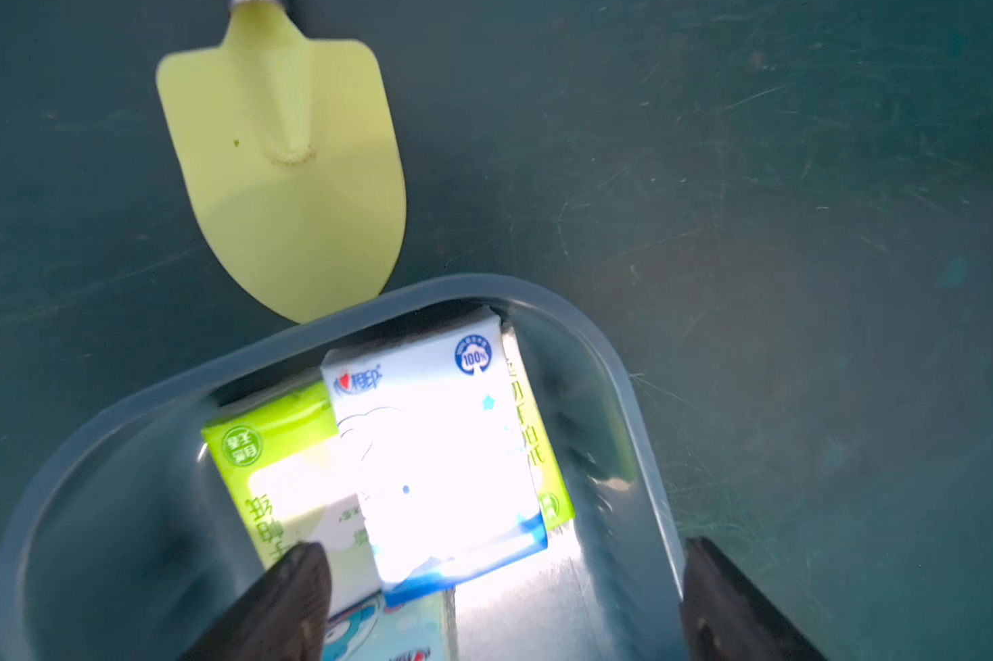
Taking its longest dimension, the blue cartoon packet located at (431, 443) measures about 0.071 meters.
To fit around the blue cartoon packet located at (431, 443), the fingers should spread 0.050 meters.
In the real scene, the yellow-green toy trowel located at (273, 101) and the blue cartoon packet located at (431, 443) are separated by 0.116 meters, point to point.
